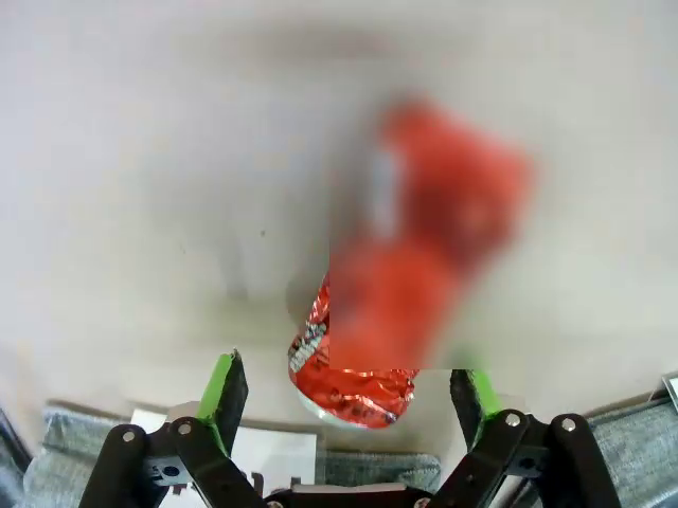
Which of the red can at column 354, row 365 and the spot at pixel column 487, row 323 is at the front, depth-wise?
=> the red can at column 354, row 365
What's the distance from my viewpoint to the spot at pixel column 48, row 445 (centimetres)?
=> 18.5 cm
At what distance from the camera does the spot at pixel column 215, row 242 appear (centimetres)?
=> 16.5 cm
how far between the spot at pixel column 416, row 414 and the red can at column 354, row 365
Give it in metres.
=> 0.090 m
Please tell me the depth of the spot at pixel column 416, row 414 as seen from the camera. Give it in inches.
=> 8.2 in
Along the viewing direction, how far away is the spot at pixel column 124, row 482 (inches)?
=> 2.9 in
